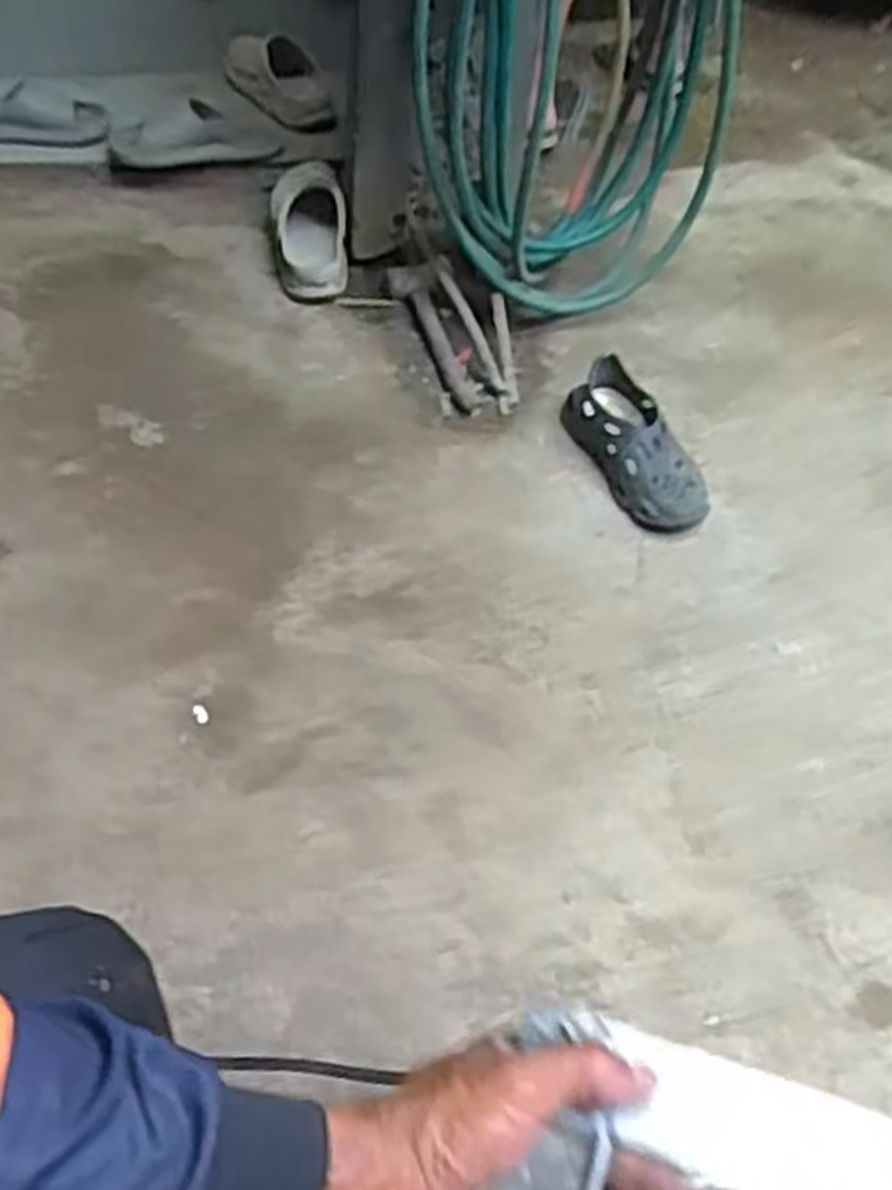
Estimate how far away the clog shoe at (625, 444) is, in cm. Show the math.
Edge pixels: (590, 365), (701, 522)
Physical size across the line of sight ≈ 25.1 cm
Size in pixels = √((701 - 590)² + (522 - 365)²) = 192 px
Focal length ≈ 1130 px
Distance from the camera = focal length · physical size / size in pixels = 1130 · 25.1 / 192 = 147.7 cm
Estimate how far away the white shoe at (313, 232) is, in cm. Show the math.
Edge pixels: (305, 162), (313, 303)
Physical size across the line of sight ≈ 21.0 cm
Size in pixels = √((313 - 305)² + (303 - 162)²) = 141 px
Distance from the camera = focal length · physical size / size in pixels = 1130 · 21.0 / 141 = 168.3 cm
